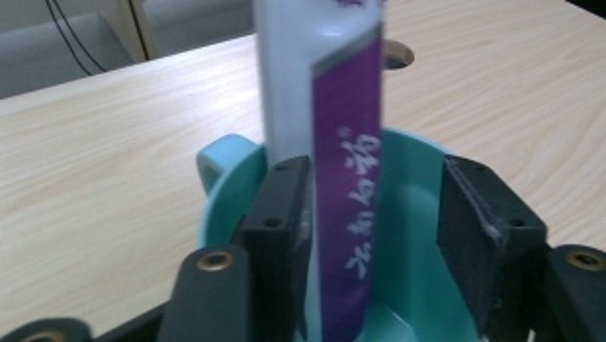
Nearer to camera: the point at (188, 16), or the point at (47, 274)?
the point at (47, 274)

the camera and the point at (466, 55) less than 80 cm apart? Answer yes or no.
yes

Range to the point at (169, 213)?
24.7 cm

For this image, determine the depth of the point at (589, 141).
28.5 cm

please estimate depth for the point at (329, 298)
13.8 cm

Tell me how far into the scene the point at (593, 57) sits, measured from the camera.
36.1 cm

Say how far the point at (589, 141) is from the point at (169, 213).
28.5 cm

